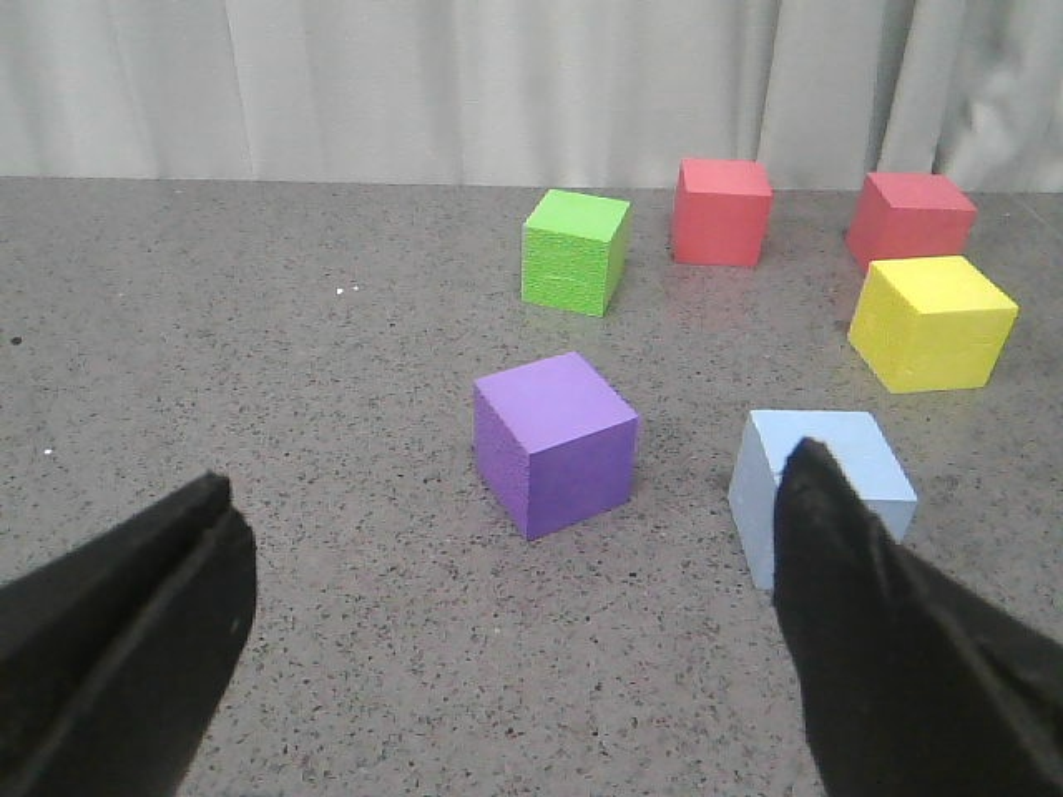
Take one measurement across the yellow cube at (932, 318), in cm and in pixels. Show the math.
True size ≈ 8.1 cm
Edges: (930, 258), (936, 389)
Apparent size = √((936 - 930)² + (389 - 258)²) = 131 px
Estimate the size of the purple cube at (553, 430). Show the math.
True size ≈ 8.3 cm
Edges: (527, 365), (588, 517)
Apparent size = √((588 - 527)² + (517 - 365)²) = 164 px
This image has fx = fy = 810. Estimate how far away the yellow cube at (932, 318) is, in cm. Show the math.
Depth = focal length × true size / apparent size = 810 × 8.1 / 131 = 50.1 cm
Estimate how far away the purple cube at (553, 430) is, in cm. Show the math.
Depth = focal length × true size / apparent size = 810 × 8.3 / 164 = 41.0 cm
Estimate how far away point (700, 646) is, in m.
0.357
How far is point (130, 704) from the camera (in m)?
0.075
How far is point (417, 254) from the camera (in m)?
0.628
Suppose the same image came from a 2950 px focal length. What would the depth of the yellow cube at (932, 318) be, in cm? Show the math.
Depth = focal length × true size / apparent size = 2950 × 8.1 / 131 = 182.4 cm
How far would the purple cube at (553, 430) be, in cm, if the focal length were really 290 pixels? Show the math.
Depth = focal length × true size / apparent size = 290 × 8.3 / 164 = 14.7 cm
